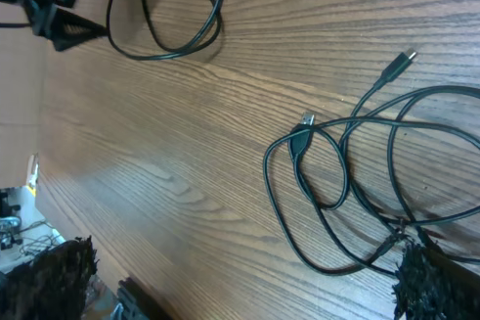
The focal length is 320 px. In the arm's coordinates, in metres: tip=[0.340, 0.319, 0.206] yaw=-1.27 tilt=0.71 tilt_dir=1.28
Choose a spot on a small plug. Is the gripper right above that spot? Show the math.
Small plug: at (300, 142)
Spot straight below the gripper: (396, 173)
Offset right in the picture: about -0.087 m
Offset up in the picture: about 0.024 m
Picture right, in the arm's axes = (cos(yaw), sin(yaw)) = (cos(-1.27), sin(-1.27)) = (0.296, -0.955)
Picture up, in the arm's axes = (-sin(yaw), cos(yaw)) = (0.955, 0.296)
Move = offset right * picture right + offset up * picture up = -0.087 * (0.296, -0.955) + 0.024 * (0.955, 0.296) = (-0.003, 0.090) m
Target = tip + move = (0.340, 0.319) + (-0.003, 0.090) = (0.337, 0.409) m
Distance to move = sqrt((-0.003)^2 + 0.090^2) = 0.090 m
Lined up (within 0.02 m)? 0.090 >= 0.02, so no
